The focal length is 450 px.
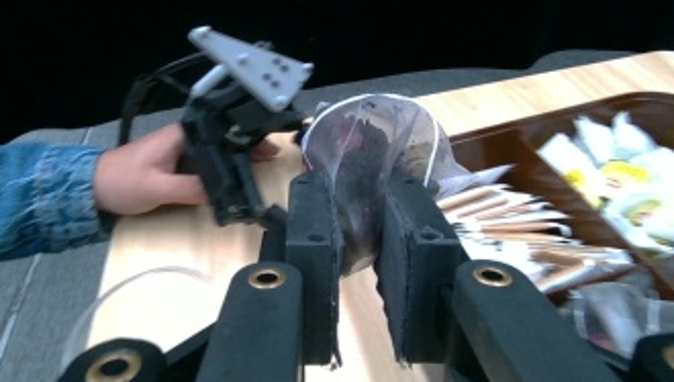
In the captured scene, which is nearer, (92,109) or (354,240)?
(354,240)

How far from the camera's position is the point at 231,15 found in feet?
3.618

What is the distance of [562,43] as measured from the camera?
1.286 m

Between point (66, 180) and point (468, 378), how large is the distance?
1.148 ft

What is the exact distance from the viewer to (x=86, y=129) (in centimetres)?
142.1

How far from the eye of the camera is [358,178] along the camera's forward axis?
9.5 cm

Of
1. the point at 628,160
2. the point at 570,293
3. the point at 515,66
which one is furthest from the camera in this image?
the point at 515,66

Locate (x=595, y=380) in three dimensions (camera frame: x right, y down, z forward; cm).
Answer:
(2.9, 2.1, 5.2)

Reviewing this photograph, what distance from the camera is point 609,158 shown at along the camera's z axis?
0.323 m

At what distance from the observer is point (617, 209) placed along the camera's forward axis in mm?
281

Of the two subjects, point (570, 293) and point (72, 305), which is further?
point (72, 305)

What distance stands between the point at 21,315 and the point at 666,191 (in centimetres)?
132.6

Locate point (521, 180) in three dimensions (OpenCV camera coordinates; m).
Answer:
(0.132, -0.008, 0.324)

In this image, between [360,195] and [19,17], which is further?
[19,17]

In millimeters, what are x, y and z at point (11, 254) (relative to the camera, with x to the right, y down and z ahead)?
(-260, 51, 341)

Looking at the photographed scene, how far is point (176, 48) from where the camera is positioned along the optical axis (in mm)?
1145

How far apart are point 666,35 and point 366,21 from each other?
2.923 feet

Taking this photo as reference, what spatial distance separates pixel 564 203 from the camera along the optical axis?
29.5 centimetres

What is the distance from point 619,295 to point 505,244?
59mm

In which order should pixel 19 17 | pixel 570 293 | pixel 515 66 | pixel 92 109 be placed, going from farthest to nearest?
pixel 515 66 → pixel 92 109 → pixel 19 17 → pixel 570 293

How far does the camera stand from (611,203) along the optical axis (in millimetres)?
282

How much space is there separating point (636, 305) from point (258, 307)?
0.769 ft

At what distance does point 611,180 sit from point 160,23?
1096 millimetres
